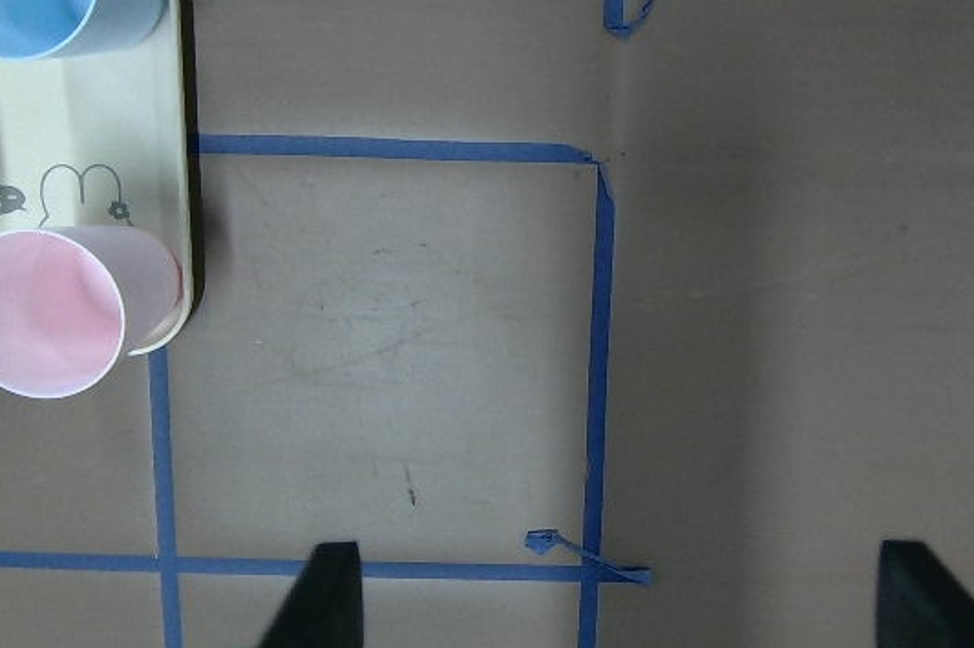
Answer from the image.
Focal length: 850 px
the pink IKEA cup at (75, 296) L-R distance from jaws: Left 27 cm.
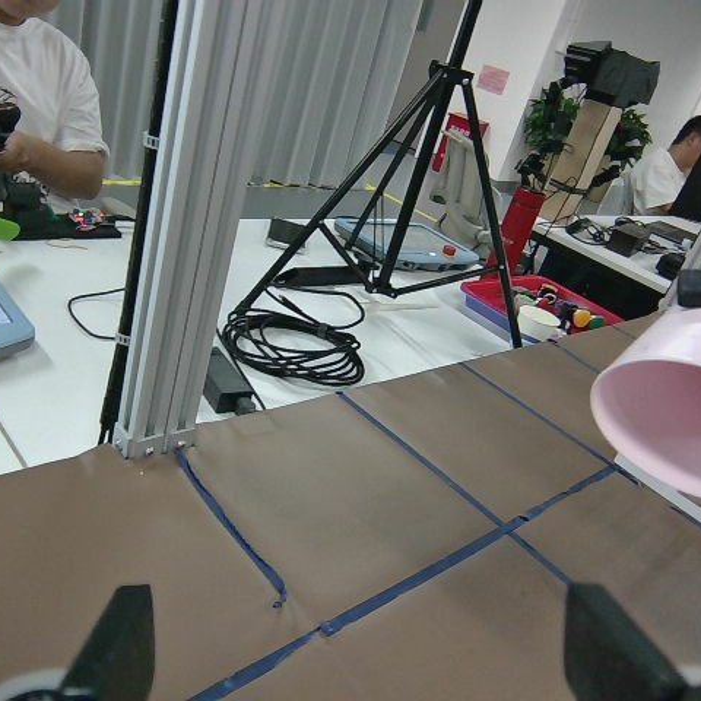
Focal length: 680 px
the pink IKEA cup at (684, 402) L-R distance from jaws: Right 17 cm.
